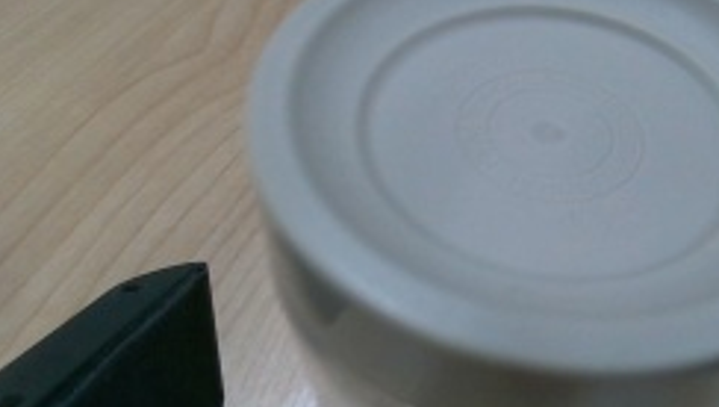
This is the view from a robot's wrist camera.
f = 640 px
Question: How far is the spot at <275, 314> to the spot at <425, 378> in inches?
Answer: 4.1

Question: Of the spot at <137, 314> and the spot at <216, 213>, which has the smaller depth?
Answer: spot at <137, 314>

Question: Identify whichever of the spot at <523, 328> and the spot at <275, 314> lies farther from the camera.
Answer: spot at <275, 314>

Question: Estimate the camera's range to the spot at <425, 378>. Answer in inches.
Answer: 2.6

Question: From where the camera stands, is the spot at <10, 181> or the spot at <408, 199> closer?
Answer: spot at <408, 199>

